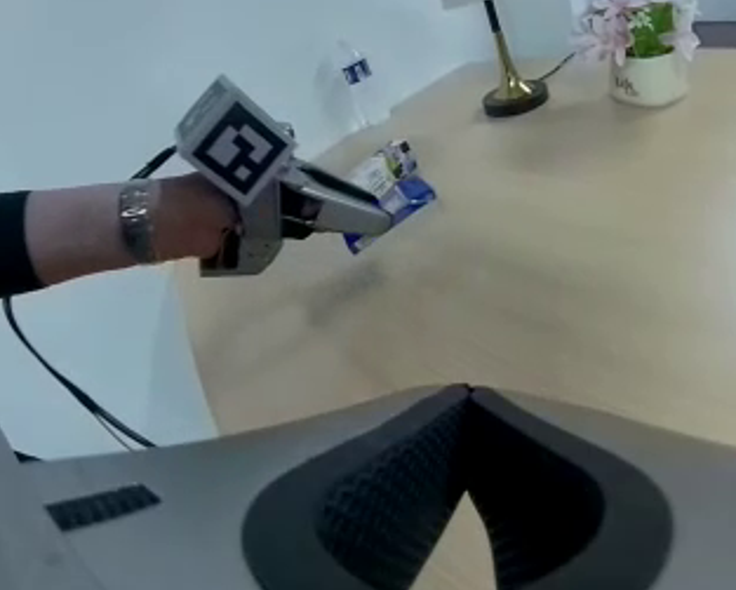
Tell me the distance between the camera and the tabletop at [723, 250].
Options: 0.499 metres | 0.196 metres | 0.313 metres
0.196 metres
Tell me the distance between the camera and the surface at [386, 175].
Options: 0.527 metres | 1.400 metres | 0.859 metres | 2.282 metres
0.527 metres
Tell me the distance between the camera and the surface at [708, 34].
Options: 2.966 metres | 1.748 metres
1.748 metres
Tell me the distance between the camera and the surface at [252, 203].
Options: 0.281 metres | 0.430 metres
0.281 metres
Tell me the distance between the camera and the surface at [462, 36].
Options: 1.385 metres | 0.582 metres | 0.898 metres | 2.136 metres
0.898 metres
